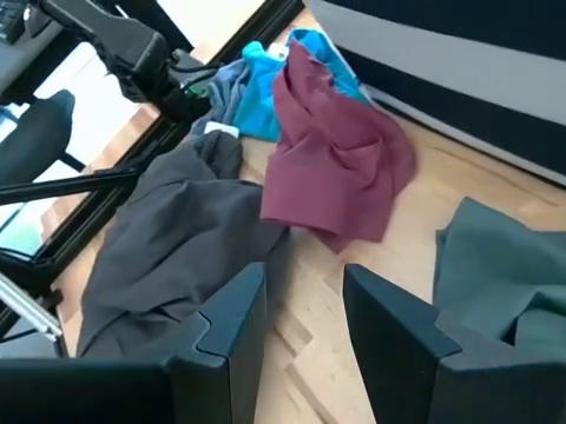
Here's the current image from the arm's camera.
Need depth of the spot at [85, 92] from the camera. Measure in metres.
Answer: Roughly 2.551 meters.
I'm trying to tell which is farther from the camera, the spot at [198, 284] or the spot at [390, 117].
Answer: The spot at [390, 117].
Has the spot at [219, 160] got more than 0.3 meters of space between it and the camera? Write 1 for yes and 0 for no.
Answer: 1
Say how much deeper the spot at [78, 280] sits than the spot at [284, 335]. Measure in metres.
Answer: Roughly 0.201 meters.
